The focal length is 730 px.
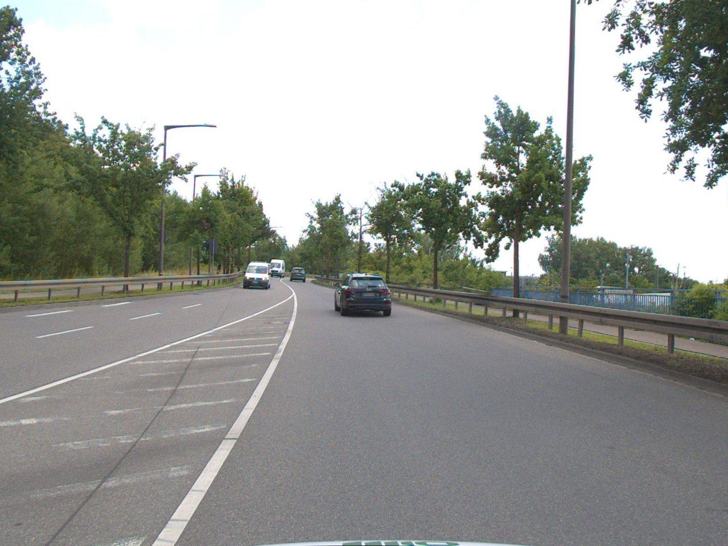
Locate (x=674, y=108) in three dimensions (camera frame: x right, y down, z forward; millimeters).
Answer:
(4739, -2397, 11213)

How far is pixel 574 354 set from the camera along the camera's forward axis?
14.5 meters

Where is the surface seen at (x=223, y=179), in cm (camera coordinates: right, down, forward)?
(-1345, -849, 7033)

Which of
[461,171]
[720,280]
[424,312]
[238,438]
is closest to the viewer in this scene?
[238,438]

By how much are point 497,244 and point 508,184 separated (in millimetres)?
2235

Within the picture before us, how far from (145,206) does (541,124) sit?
19411mm

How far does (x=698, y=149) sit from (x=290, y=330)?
10947mm

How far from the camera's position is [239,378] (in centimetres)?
1086

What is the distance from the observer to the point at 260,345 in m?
15.5

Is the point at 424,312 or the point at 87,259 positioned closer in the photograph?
the point at 424,312

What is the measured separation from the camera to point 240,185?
69.5 meters

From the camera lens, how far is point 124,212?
33957 millimetres

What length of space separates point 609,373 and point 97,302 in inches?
903

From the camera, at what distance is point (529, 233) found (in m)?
25.2

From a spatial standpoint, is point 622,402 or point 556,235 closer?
point 622,402

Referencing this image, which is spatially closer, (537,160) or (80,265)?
(537,160)

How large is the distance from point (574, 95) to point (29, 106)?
16.1 meters

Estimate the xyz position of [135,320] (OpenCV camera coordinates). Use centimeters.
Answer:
(-699, 137, 2246)

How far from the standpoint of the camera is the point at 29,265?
38419 mm

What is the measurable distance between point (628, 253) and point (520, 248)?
26.7 meters

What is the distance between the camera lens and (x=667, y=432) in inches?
288

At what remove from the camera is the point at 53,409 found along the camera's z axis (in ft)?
26.9

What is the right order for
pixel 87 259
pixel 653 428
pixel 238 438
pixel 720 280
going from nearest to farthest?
1. pixel 238 438
2. pixel 653 428
3. pixel 720 280
4. pixel 87 259
